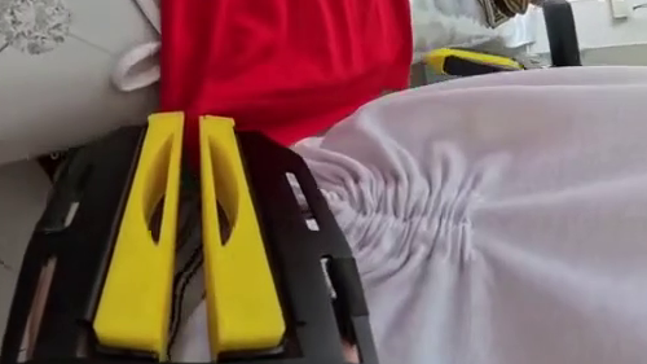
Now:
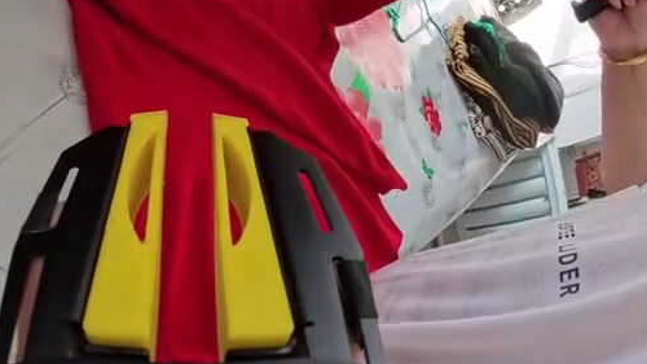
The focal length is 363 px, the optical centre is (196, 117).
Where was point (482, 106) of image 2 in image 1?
out of view
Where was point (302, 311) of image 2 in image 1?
on the gripper
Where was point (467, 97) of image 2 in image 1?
out of view
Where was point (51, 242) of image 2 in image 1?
on the gripper
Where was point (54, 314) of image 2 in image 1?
on the gripper
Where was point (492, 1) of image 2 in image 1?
out of view
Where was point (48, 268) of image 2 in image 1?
on the gripper
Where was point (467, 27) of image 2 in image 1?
out of view
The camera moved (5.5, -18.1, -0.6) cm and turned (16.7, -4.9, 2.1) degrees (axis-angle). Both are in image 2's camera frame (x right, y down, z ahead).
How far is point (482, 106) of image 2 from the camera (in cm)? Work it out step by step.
In image 1: out of view, so can't triangulate
Depth by eye: about 74.1 cm
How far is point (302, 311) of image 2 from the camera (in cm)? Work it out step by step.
In image 1: it moves with the camera, so can't triangulate
Depth by eye: about 6.3 cm
